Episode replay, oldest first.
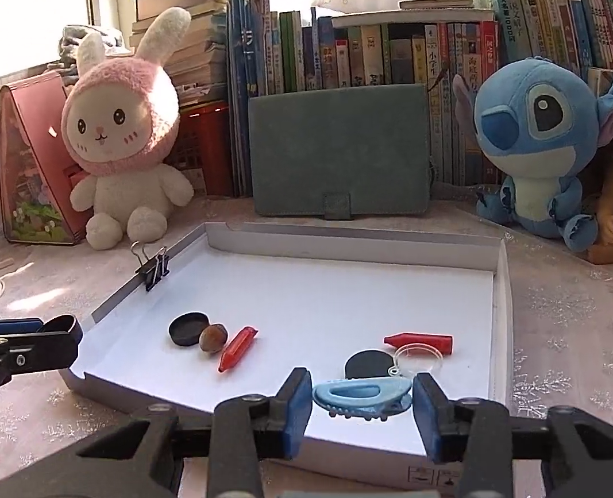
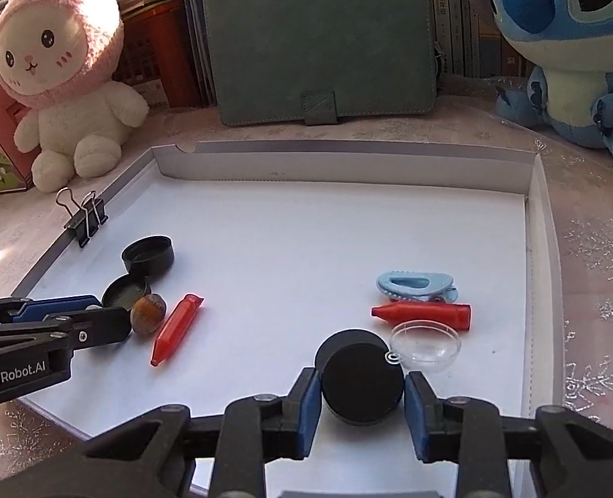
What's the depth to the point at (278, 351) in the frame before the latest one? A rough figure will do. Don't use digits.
two hundred ninety-eight millimetres
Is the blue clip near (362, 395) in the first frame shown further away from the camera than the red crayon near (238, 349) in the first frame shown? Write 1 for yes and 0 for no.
0
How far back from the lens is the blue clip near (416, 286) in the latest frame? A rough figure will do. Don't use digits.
two hundred one millimetres
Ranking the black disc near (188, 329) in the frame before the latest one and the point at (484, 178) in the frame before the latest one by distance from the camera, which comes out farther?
the point at (484, 178) in the frame before the latest one
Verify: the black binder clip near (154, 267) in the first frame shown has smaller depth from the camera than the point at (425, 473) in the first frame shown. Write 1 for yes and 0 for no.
0
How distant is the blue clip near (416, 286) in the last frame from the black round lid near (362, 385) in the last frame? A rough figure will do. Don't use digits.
seventy-five millimetres
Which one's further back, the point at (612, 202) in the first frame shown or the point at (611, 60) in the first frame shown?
the point at (611, 60) in the first frame shown
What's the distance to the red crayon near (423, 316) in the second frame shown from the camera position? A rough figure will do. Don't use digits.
one hundred eighty-eight millimetres
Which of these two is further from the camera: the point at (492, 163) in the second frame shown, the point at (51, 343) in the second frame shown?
the point at (492, 163) in the second frame shown
